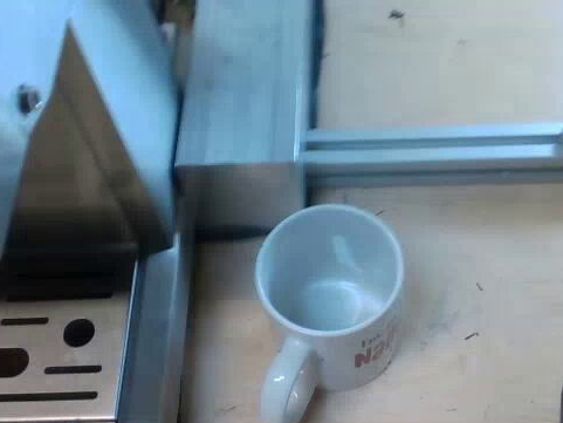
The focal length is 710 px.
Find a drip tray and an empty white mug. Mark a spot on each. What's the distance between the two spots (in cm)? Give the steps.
Drip tray: pixel (149, 352), depth ≈ 42.0 cm
Empty white mug: pixel (330, 287), depth ≈ 46.2 cm
Gap in the image plane ≈ 11.5 cm
Depth gap = 46.2 - 42.0 = 4.2 cm
Straight-line distance = √(gap in the image plane² + depth gap²) = √(11.5² + 4.2²) = 12.2 cm
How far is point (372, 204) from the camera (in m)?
0.514
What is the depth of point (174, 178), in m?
0.456
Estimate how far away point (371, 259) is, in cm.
42.3
